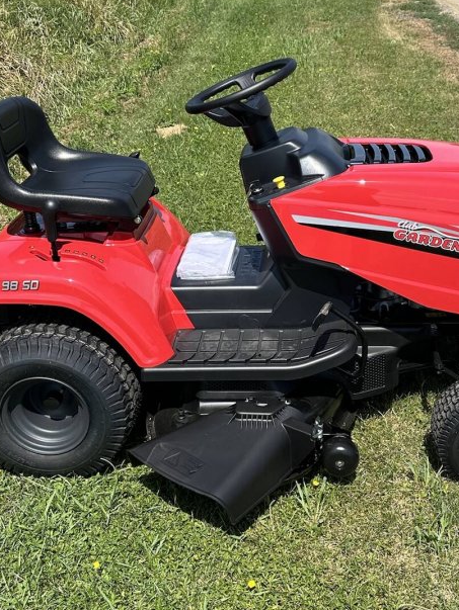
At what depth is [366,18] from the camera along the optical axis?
31.7ft

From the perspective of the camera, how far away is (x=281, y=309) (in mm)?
2883

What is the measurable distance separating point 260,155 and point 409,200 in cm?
58

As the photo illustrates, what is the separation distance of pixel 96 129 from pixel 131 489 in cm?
411

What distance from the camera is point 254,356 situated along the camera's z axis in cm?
279

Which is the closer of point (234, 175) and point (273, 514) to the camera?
point (273, 514)

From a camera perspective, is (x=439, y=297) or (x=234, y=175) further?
(x=234, y=175)

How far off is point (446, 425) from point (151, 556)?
118 centimetres

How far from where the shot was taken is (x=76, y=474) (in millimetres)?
2976

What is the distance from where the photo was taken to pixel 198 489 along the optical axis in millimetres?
2527

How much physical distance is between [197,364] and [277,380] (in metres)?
0.31

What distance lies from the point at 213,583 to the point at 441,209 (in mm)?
1529

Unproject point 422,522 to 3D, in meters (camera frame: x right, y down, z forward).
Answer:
(0.72, 0.80, 2.74)

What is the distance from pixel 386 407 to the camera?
3.28m

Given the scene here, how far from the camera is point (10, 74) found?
255 inches

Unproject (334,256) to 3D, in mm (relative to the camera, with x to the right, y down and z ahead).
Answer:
(395, -183, 2666)

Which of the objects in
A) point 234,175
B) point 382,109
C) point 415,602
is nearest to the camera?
point 415,602

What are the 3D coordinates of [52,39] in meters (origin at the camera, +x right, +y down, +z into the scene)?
(-1.89, -2.83, 7.49)

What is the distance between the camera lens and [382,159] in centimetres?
276

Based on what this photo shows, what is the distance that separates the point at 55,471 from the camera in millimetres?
2961

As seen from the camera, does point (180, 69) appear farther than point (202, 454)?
Yes

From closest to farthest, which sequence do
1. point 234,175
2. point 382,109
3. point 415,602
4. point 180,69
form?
point 415,602
point 234,175
point 382,109
point 180,69

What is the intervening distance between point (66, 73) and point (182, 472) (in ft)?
18.1
